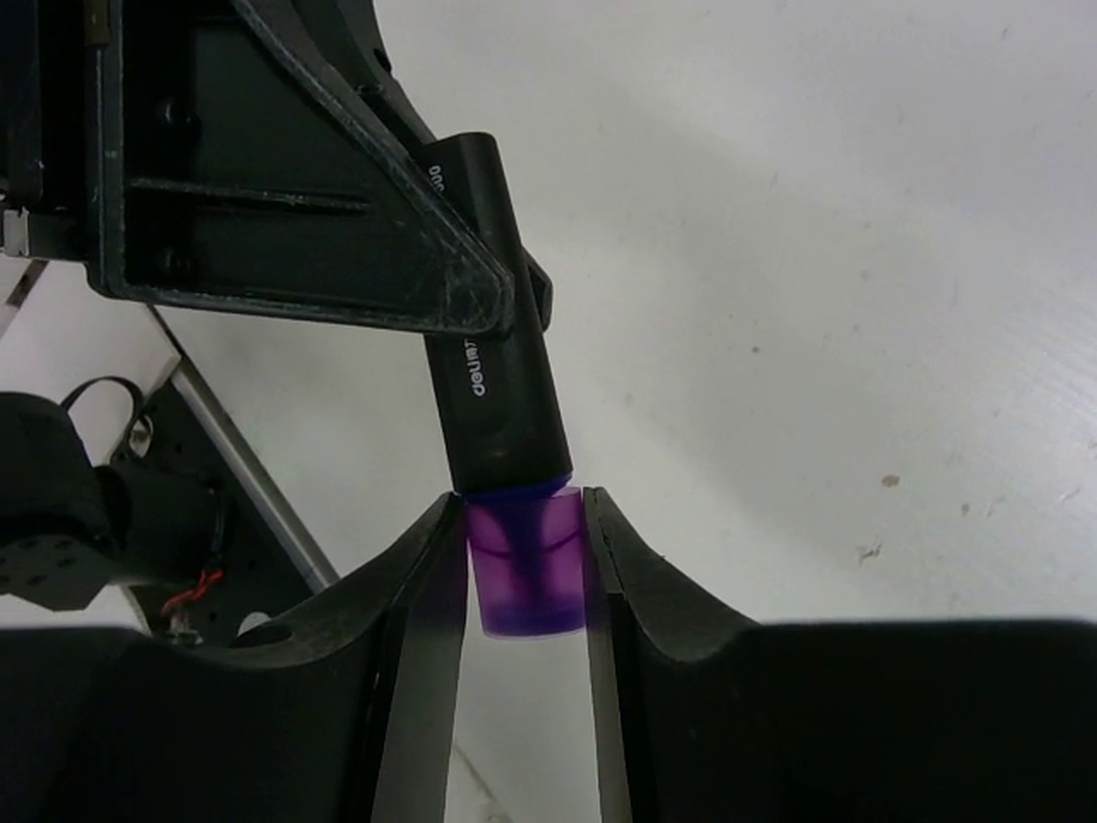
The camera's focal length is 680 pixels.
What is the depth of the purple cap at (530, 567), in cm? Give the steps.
Actual span ≈ 3.1 cm
Edges: (522, 496), (538, 636)
Apparent span = √((538 − 522)² + (636 − 496)²) = 141 px
Depth = focal length × actual span / apparent span = 680 × 3.1 / 141 = 15.0 cm
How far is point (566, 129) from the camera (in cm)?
33.1
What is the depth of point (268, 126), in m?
0.138
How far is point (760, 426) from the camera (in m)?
0.265
